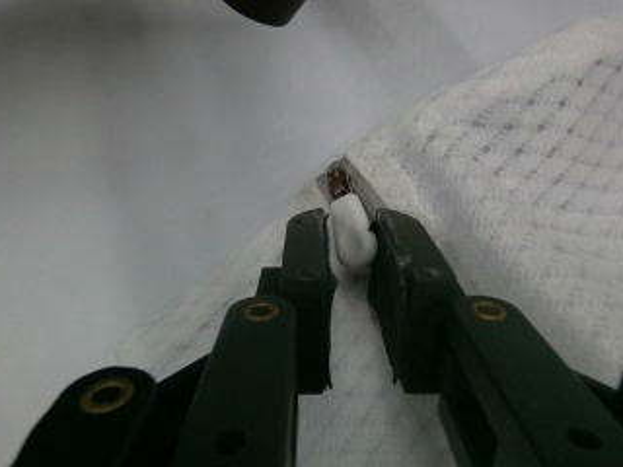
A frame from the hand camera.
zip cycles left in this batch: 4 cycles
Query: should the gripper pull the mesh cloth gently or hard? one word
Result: Gently
Query: the depth at pixel (x=250, y=205) (inches)?
Result: 5.1
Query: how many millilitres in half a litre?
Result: Half a litre is 500 millilitres.
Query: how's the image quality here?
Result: Dim and a bit soft
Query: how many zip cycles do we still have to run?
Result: There are 4 cycles left to run.
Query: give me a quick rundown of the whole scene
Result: Two black gripper fingers are closed around a small white tab with a brownish metal piece at its far end. White mesh fabric lies underneath on a plain pale surface. Part of a dark object pokes in at the top edge.
